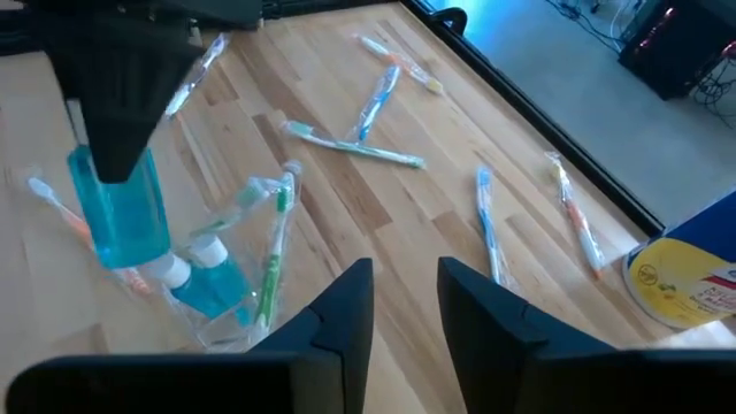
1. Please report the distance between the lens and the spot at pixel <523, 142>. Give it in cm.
Roughly 59 centimeters
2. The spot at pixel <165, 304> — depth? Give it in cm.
Roughly 35 centimeters
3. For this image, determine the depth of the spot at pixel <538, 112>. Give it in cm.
Roughly 62 centimeters
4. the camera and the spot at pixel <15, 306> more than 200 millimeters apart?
Yes
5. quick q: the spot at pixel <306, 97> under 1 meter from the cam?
Yes
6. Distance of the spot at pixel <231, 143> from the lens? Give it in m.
Roughly 0.48 meters
